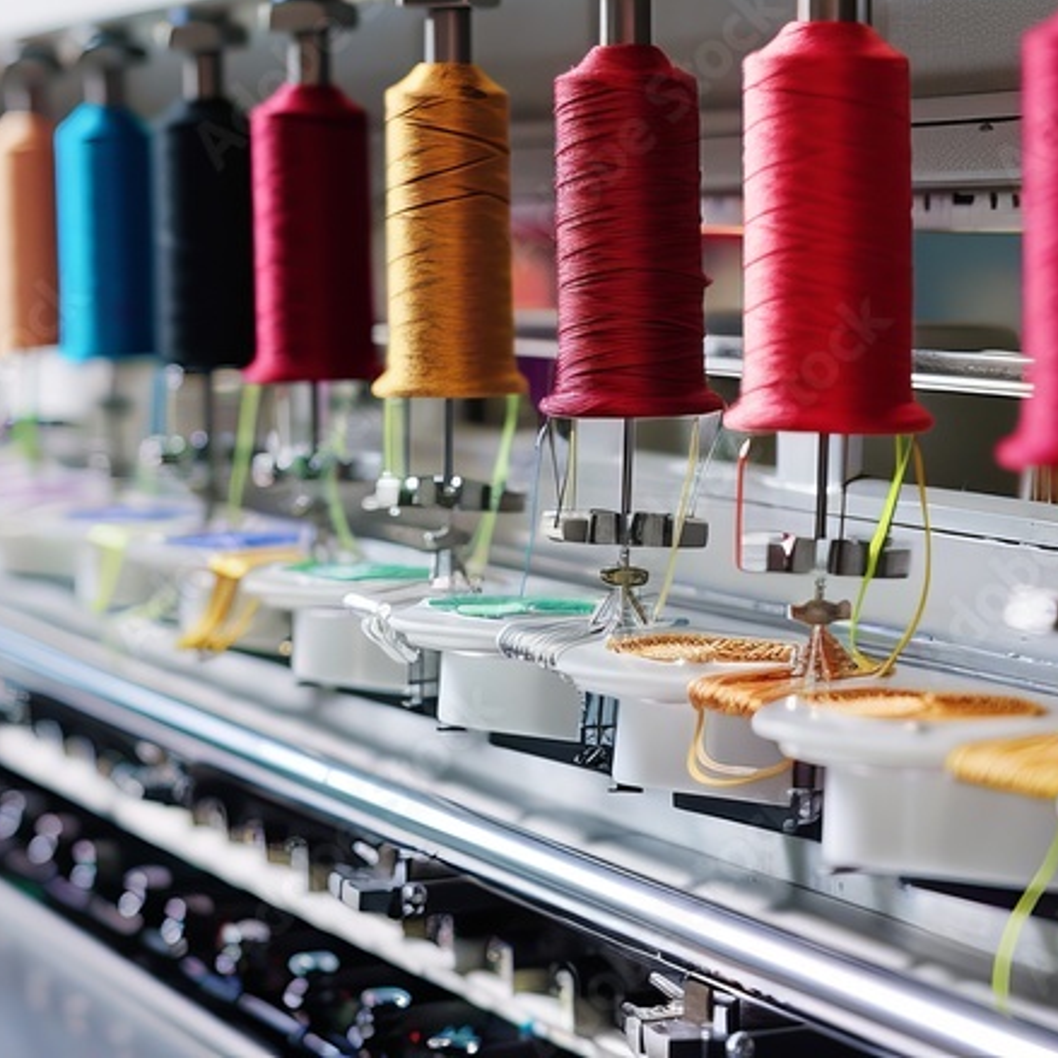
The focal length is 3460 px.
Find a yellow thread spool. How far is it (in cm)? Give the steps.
Pixel: (449, 237)
Opposite edges: (447, 63), (449, 396)
Apparent span = √((449 − 447)² + (396 − 63)²) = 333 px
Physical span ≈ 10.0 cm
Distance from the camera = focal length × physical span / apparent span = 3460 × 10.0 / 333 = 103.9 cm
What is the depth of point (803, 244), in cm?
86.4
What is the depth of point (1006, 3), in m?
1.064
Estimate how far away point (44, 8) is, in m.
1.385
